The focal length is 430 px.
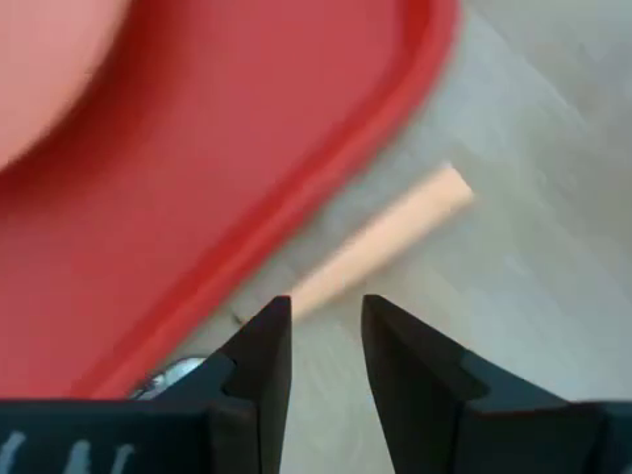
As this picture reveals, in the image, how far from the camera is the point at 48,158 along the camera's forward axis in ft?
0.629

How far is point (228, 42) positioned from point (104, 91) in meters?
0.063

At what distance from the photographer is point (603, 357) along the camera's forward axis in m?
0.184

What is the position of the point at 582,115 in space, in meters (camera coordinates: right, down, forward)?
(0.111, -0.051, 0.185)

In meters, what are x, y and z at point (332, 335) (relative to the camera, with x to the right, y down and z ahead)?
(0.007, 0.043, 0.188)

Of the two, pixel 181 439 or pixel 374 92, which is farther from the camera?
pixel 374 92

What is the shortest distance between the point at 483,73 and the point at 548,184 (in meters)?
0.055

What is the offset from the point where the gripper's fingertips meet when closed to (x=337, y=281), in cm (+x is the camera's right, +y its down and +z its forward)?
(0.7, 0.0, 7.4)

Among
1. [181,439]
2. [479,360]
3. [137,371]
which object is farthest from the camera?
[137,371]

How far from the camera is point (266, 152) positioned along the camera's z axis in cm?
18.9

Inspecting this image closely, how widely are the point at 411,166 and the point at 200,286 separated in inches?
4.09

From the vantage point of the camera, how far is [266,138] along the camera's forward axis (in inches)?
7.44

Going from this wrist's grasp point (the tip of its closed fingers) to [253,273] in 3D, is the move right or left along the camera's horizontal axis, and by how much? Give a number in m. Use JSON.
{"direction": "left", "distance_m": 0.028}

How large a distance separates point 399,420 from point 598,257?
148 mm

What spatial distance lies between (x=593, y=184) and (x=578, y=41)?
0.199 ft

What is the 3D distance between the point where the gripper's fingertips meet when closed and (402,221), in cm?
8.6

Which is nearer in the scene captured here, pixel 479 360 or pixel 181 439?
pixel 181 439

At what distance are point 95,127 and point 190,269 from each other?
81 mm

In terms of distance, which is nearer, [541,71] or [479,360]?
[479,360]

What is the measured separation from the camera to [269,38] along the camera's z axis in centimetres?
18.9

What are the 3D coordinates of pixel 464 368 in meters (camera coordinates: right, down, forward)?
(0.023, 0.021, 0.069)

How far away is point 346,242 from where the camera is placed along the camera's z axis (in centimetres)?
18.8

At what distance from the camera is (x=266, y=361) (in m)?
0.068

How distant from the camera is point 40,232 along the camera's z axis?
0.628ft

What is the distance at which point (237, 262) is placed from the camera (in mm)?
171

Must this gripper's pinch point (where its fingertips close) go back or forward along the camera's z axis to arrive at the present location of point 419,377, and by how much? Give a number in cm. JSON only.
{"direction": "back", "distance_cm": 3.9}

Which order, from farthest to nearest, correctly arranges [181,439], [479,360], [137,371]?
[137,371] > [479,360] > [181,439]
